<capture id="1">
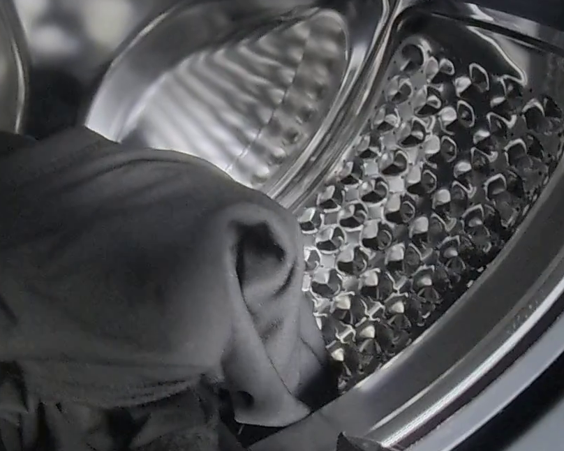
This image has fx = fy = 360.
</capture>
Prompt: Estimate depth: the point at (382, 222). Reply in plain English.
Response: Depth: 30.4 centimeters.

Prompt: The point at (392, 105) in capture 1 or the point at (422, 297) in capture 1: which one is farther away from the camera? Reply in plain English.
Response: the point at (392, 105) in capture 1

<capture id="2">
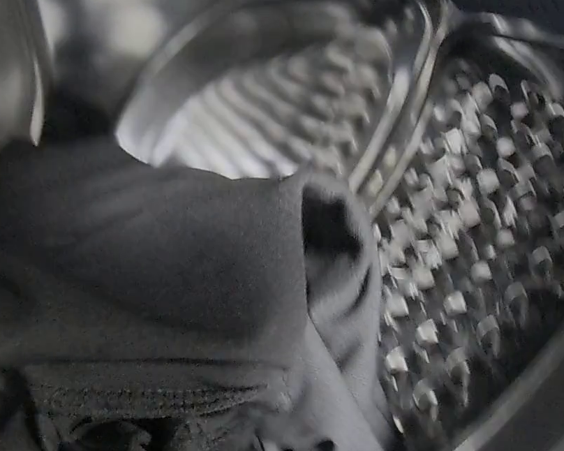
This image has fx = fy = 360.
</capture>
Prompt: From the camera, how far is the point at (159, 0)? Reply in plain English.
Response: About 15.5 centimeters from the camera.

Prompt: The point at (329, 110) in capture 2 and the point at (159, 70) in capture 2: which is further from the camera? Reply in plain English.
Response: The point at (329, 110) in capture 2 is farther.

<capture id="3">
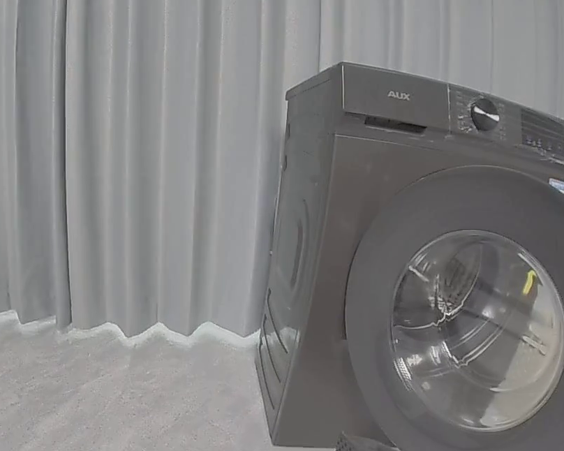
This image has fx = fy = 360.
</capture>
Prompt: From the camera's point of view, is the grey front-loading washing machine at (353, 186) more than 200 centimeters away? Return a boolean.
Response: False

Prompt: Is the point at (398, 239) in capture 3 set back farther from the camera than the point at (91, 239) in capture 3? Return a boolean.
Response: False

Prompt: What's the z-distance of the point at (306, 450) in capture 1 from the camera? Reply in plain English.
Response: Maybe 13.6 centimeters.

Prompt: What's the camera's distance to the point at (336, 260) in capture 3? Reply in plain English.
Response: Maybe 70.3 centimeters.

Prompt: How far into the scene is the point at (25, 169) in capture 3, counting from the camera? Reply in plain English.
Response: About 94.5 centimeters from the camera.

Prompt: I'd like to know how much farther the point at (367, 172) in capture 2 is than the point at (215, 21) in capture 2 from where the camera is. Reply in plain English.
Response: The gap is 15.3 centimeters.

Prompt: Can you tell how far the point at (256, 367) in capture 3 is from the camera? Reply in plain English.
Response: It's about 112.6 centimeters away.

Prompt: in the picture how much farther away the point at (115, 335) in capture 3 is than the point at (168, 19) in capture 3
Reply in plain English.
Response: My estimate is 15.9 centimeters.

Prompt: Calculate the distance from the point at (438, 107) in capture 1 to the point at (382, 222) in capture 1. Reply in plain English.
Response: About 10.1 centimeters, straight-line.

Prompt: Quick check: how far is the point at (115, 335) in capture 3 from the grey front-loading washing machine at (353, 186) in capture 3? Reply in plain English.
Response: It comes to 96.3 centimeters.

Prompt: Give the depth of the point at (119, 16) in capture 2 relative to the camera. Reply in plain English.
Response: It's 14.7 centimeters away.

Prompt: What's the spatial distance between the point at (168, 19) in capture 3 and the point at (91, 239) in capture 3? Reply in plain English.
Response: Estimated: 74.3 centimeters.

